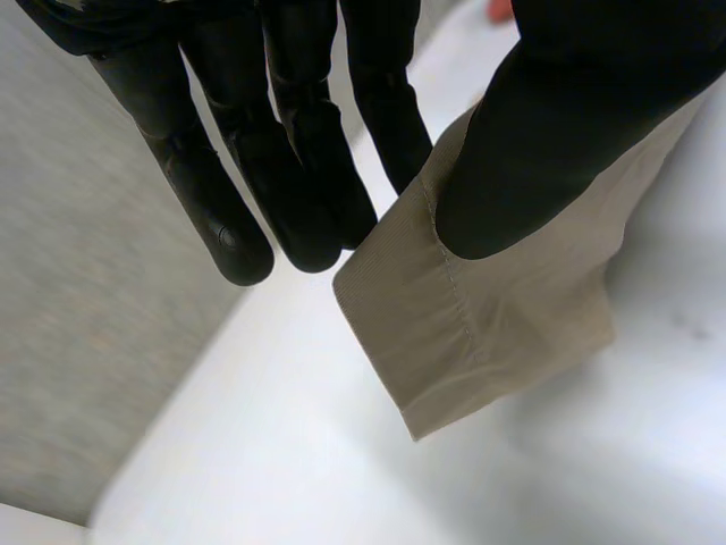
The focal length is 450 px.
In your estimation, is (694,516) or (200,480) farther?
(200,480)

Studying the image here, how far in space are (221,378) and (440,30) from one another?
2.734ft

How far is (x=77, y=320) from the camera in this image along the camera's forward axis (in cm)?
66.8

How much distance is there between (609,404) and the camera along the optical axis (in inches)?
10.57

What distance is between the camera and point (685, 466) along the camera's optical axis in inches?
8.92

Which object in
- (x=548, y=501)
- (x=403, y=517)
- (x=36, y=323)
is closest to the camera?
(x=548, y=501)

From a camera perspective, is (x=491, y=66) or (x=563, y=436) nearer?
(x=563, y=436)

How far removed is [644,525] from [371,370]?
0.832 feet

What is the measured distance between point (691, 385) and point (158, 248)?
27.84 inches

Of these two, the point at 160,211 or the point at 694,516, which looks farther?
the point at 160,211

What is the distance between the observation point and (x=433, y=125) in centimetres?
67.3

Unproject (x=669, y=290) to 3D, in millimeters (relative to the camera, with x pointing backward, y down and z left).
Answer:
(-284, 9, -197)

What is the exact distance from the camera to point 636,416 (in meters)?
0.26

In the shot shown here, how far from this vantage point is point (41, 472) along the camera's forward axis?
66.7 cm

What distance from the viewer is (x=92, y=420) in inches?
27.35

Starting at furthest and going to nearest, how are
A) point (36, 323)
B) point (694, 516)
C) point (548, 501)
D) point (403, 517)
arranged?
point (36, 323)
point (403, 517)
point (548, 501)
point (694, 516)

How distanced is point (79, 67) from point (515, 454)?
74.2cm

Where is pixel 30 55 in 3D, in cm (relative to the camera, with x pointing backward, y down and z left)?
(-60.2, -30.2, 45.5)

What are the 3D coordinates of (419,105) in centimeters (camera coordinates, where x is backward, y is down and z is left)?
(-76.7, -29.6, -9.5)

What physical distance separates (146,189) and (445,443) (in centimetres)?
60.5

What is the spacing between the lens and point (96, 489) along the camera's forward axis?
0.71 metres

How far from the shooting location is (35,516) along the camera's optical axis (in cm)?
65.4

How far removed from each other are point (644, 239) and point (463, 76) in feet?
1.60
